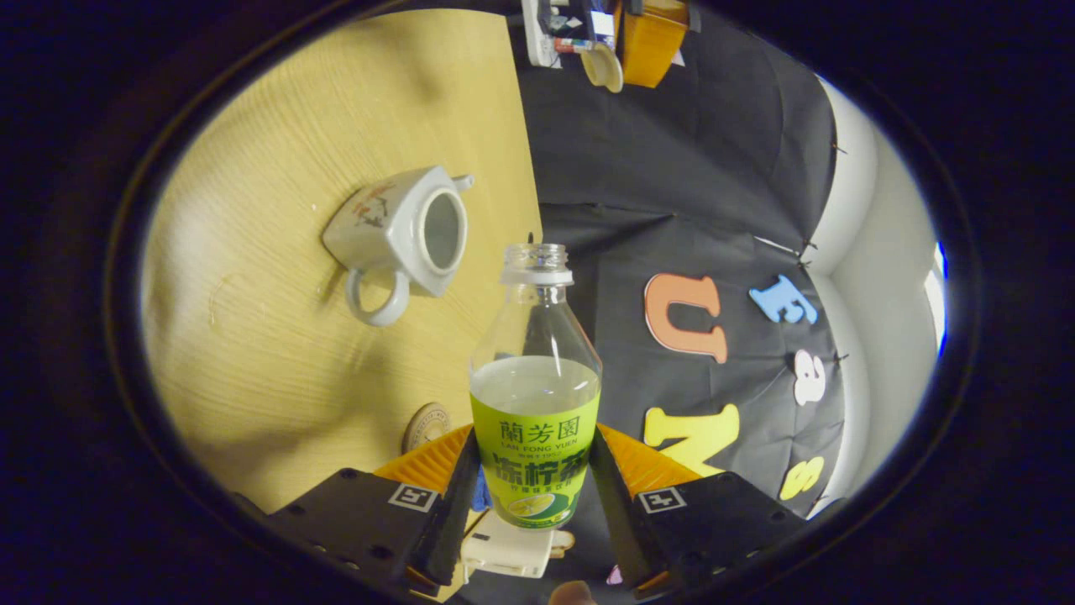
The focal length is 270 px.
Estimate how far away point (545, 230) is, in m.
0.954
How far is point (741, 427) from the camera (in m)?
0.557
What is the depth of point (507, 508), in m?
0.110
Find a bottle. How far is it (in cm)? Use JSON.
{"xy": [535, 364], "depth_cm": 9.7}
